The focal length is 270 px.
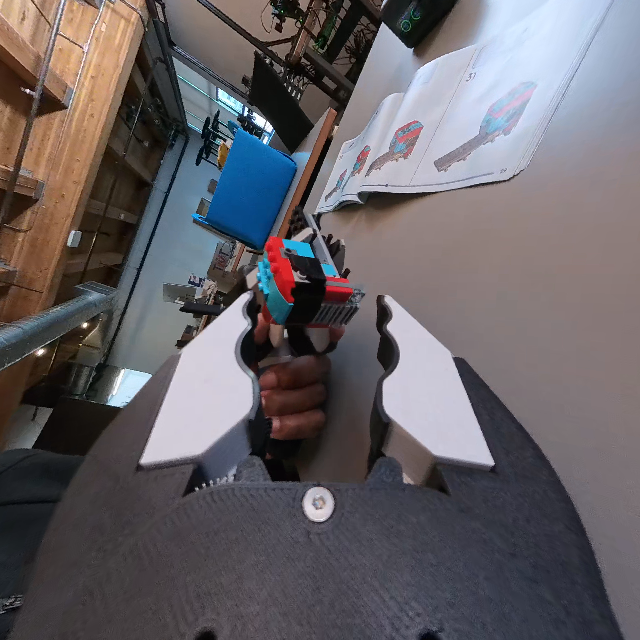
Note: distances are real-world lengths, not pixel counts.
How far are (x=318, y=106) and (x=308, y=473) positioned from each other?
14.815 ft

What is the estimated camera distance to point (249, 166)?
108.4 cm

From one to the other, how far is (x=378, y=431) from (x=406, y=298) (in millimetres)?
144

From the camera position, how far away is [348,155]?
436 millimetres

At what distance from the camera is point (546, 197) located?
13.6 cm

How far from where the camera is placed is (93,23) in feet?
10.805

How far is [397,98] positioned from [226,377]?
1.209ft

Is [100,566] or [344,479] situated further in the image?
[344,479]

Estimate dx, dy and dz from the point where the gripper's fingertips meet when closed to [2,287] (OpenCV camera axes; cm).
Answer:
(-424.1, -42.4, 343.9)

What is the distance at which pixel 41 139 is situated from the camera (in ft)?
11.162

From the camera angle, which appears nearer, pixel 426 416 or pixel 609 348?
pixel 426 416

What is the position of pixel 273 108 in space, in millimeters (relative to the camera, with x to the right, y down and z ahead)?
(-235, -1062, 1346)

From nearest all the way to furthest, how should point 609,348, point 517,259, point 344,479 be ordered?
point 609,348 < point 517,259 < point 344,479

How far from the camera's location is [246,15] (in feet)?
10.187

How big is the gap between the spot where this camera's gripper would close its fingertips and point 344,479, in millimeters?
137

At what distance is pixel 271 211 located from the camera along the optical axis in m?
1.173

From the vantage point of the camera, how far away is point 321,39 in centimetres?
201.7

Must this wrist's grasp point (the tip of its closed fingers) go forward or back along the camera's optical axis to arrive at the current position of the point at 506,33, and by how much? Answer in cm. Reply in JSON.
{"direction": "forward", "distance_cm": 4.7}

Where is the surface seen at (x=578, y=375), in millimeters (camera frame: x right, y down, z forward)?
(99, 21, 103)

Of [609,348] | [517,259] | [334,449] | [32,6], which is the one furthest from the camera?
[32,6]

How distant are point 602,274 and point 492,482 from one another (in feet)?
0.338

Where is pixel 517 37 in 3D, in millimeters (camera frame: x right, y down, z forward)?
(140, -201, 191)

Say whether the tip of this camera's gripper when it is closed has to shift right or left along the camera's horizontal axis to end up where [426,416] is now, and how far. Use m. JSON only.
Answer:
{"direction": "right", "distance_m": 0.030}

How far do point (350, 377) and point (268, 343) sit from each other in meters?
0.077

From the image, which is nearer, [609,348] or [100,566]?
[100,566]

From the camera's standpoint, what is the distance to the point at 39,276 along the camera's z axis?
12.203 ft

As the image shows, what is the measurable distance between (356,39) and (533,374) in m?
3.143
